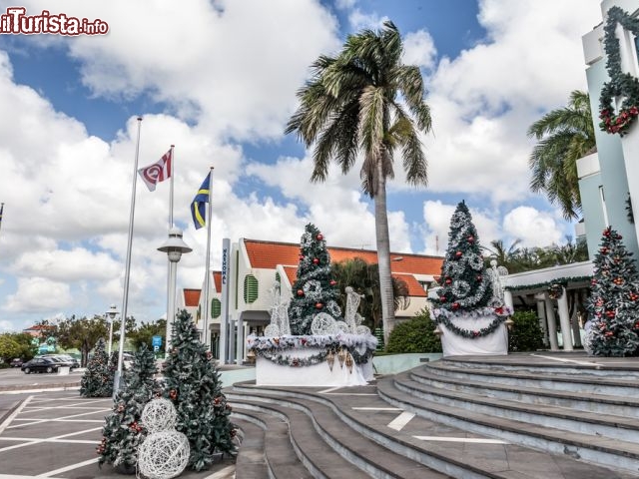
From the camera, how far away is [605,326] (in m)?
8.72

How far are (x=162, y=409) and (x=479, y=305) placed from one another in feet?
30.2

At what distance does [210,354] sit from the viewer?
22.5 feet

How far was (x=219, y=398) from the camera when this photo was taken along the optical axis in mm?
6724

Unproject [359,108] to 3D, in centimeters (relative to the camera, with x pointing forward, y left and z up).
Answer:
(1717, -154, 501)

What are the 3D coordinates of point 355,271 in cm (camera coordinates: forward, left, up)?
(2196, -178, -158)

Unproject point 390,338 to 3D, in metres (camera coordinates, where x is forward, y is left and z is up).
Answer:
(15.81, -2.51, -3.48)

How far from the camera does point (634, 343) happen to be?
27.2ft

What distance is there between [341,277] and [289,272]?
594 cm

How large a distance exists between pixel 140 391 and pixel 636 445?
604cm

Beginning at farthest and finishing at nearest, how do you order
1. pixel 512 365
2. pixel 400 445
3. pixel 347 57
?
1. pixel 347 57
2. pixel 512 365
3. pixel 400 445

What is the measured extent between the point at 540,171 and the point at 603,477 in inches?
809

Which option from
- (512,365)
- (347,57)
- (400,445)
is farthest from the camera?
(347,57)

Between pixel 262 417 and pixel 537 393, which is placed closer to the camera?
pixel 537 393

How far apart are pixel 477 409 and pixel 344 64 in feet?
45.0

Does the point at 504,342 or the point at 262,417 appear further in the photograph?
the point at 504,342

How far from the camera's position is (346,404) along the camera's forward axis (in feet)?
25.7

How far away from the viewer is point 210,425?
6.43m

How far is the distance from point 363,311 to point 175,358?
15.9 metres

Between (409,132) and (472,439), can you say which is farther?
(409,132)

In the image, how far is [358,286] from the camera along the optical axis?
21911 millimetres

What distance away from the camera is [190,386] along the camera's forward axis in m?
6.52

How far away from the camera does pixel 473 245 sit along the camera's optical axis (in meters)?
12.9
